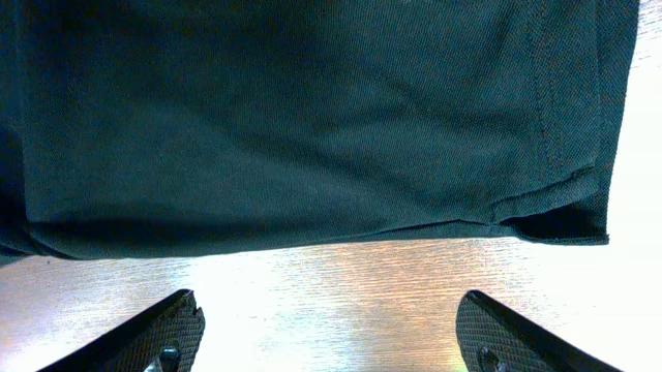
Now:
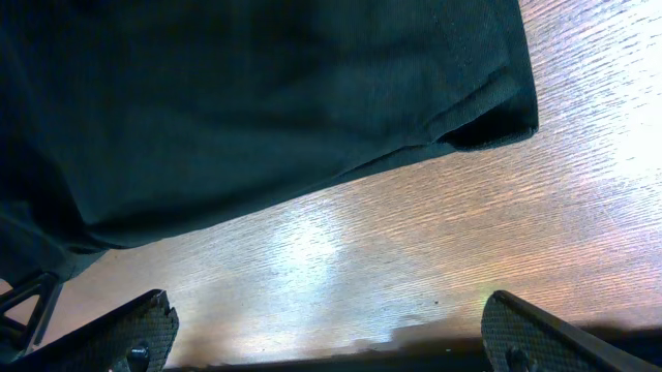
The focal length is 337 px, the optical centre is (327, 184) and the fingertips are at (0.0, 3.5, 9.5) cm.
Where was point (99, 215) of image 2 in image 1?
[52, 213]
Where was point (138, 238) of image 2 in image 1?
[92, 250]
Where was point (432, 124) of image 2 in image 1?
[499, 205]
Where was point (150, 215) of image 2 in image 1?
[121, 226]
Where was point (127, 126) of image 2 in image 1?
[132, 119]
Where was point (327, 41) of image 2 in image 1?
[416, 95]
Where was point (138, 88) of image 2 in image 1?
[164, 80]
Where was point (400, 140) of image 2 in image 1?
[458, 212]
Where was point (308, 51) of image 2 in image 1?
[391, 98]
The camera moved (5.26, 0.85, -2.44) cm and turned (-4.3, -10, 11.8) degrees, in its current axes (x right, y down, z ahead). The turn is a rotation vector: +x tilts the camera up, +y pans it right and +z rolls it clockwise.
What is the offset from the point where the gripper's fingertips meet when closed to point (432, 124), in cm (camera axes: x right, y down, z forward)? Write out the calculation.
Match in image 1: (499, 205)
Lens distortion: small
Without the rotation = (499, 205) rotated by (4.3, 10, -11.8) degrees = (579, 134)
Disparity in x = 579 − 432 = 147 px
Pixels from centre = 579 − 327 = 252 px
Depth = (focal length × move right − pixels from centre × move ahead) / disparity = (337 × 5.26 − 252 × (-2.44)) / 147 = (1772.62 − (-614.88)) / 147 = 2387.5 / 147 = 16.2 cm
Right of the camera = (x − centre x) × depth / focal length = (432 − 327) × 16.2 / 337 = 5.0 cm
Down from the camera = (y − centre y) × depth / focal length = (124 − 184) × 16.2 / 337 = -2.9 cm
Offset = (right, down, depth) − fingertips = (5.0, -2.9, 16.2) − (0.0, 3.5, 9.5) = (5.0, -6.4, 6.7) cm
Between the fingers? no
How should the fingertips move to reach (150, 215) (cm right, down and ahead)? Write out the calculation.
Match in image 1: (121, 226)
Lens distortion: small
Without the rotation = (121, 226) rotated by (4.3, 10, -11.8) degrees = (205, 230)
Disparity in x = 205 − 150 = 55 px
Pixels from centre = 205 − 327 = -122 px
Depth = (focal length × move right − pixels from centre × move ahead) / disparity = (337 × 5.26 − (-122) × (-2.44)) / 55 = (1772.62 − 297.68) / 55 = 1474.94 / 55 = 26.8 cm
Right of the camera ≈ -14.3 cm
Down from the camera ≈ 2.4 cm
Offset = (right, down, depth) − fingertips = (-14.3, 2.4, 26.8) − (0.0, 3.5, 9.5) = (-14.3, -1.1, 17.3) cm
Between the fingers? no
